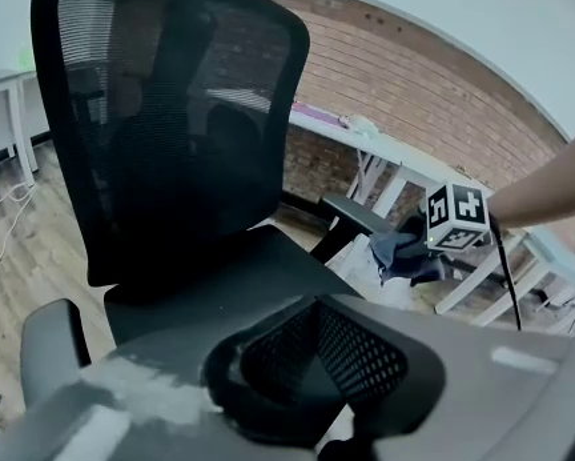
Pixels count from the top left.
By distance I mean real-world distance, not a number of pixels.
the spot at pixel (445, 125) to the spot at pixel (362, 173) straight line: 0.694 m
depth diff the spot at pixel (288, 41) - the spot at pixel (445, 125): -0.578 m
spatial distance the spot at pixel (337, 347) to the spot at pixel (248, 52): 0.435 m
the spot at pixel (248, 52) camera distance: 0.282 m
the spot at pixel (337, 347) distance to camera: 0.087 m
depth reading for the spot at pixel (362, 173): 0.879 m
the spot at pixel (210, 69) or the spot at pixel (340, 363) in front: the spot at pixel (340, 363)
